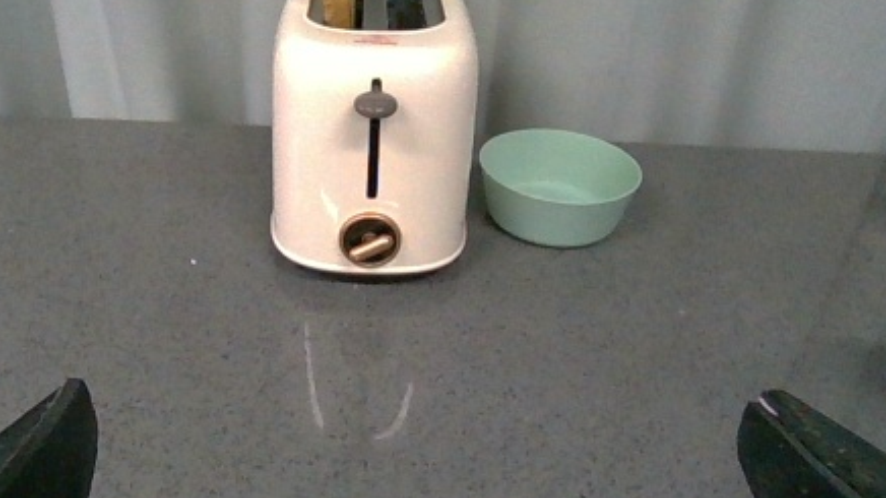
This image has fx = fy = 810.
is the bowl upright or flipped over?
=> upright
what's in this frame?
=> A white toaster and a light green bowl sit on a grey speckled surface in front of a pale curtain, with dark gripper fingers at the lower corners.
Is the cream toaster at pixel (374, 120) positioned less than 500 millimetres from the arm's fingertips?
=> yes
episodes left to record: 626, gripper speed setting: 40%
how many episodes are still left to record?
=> There are 626 episodes left to record.
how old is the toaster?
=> Can't tell the toaster's age from a photo.
